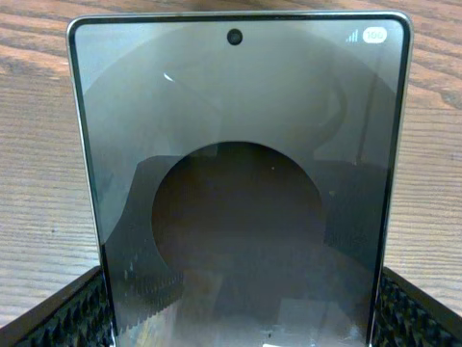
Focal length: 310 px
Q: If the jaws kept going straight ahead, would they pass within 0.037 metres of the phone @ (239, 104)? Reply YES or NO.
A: NO
